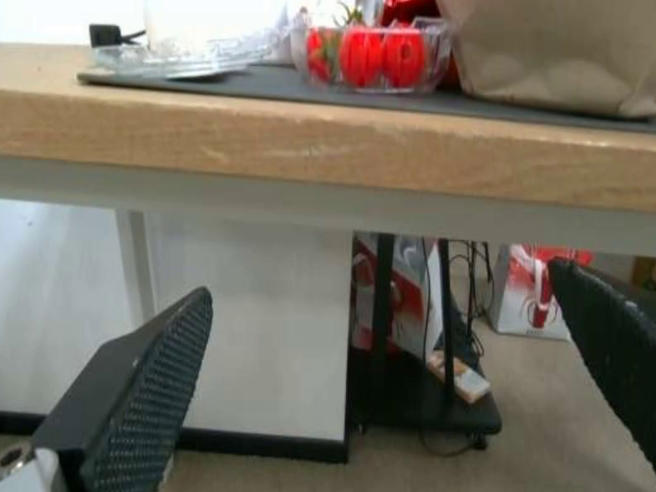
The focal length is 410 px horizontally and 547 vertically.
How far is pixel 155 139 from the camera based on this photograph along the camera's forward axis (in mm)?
176

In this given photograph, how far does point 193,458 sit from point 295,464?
25.6 centimetres

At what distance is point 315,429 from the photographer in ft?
3.379

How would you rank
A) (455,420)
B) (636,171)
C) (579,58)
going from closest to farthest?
(636,171)
(579,58)
(455,420)

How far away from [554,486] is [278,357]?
2.427 ft

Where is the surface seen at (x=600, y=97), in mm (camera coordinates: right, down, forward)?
(139, -57, 201)

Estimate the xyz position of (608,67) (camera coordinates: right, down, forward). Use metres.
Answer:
(0.137, -0.065, 0.193)

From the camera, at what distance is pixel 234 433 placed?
1.038 meters

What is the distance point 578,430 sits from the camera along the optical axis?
45.87 inches

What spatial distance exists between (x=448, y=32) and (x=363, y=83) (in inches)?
2.23

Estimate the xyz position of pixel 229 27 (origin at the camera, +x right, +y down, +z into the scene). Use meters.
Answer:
(-0.101, -0.169, 0.427)

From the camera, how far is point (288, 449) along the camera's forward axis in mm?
1038

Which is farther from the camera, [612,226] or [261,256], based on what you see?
[261,256]

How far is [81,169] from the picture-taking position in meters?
0.191

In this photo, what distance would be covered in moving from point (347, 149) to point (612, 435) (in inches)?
53.82

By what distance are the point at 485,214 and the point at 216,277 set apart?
81.2cm

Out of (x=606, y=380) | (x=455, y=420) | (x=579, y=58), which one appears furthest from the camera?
(x=455, y=420)

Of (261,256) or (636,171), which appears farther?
(261,256)

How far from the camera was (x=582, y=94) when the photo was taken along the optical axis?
8.10 inches

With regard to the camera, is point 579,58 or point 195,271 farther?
point 195,271

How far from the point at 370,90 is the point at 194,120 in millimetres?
107

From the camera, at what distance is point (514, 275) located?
1506mm

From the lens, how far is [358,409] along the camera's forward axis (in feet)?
3.562
